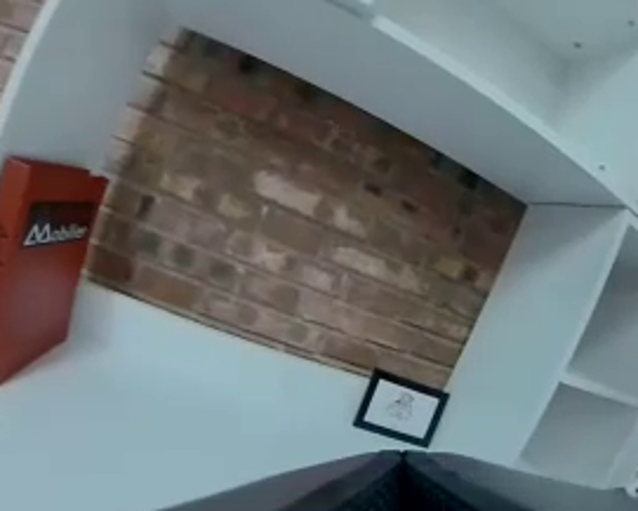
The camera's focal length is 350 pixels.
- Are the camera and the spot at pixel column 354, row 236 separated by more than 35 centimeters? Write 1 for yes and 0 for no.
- 1
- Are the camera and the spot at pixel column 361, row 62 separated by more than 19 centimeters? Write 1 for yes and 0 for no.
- 1
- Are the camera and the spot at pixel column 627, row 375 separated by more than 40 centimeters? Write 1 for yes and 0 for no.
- 1
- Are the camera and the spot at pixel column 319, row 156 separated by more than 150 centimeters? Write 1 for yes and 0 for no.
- 0
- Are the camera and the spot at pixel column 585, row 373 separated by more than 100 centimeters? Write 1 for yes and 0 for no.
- 0
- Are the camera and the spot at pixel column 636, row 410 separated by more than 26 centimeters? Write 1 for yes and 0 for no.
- 1
